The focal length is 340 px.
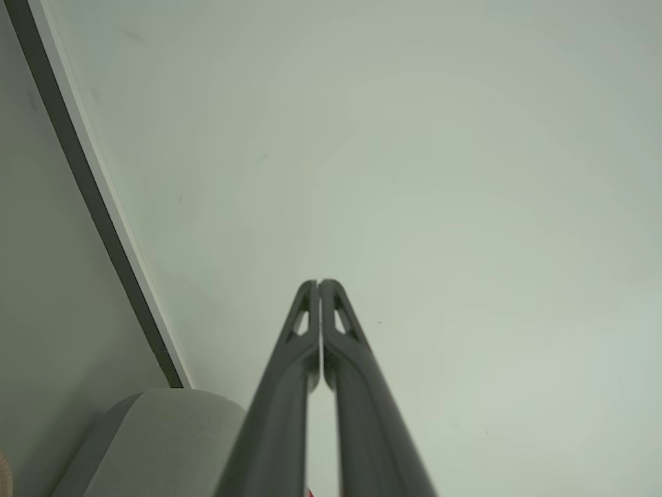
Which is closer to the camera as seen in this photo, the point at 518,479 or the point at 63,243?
the point at 63,243

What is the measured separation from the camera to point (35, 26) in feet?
1.495

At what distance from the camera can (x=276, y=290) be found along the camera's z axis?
740mm

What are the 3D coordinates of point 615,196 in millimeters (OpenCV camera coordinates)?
(471, -87, 578)

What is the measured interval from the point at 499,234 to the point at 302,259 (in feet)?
1.216

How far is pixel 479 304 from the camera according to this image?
72.9 centimetres

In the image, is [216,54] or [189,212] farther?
[189,212]

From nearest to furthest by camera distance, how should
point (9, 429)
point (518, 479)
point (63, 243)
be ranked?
point (9, 429) → point (63, 243) → point (518, 479)

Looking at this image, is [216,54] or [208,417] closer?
[216,54]

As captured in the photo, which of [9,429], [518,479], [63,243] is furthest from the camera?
[518,479]

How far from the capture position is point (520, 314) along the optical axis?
73.6cm

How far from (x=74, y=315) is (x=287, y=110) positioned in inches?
20.74

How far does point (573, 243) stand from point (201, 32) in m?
0.714

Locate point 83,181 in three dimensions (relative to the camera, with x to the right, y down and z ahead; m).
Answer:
(-0.462, -0.125, 0.595)

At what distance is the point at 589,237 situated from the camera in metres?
0.624

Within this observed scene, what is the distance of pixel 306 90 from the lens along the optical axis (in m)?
0.509

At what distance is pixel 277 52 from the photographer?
0.480 meters

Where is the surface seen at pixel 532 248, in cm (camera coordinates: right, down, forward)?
(36.9, 0.0, 64.5)

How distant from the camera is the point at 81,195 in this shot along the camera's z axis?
1.974ft

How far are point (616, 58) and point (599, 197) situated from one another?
0.216 m

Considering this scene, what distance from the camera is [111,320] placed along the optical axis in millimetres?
684

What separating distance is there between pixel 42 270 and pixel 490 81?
75.4cm
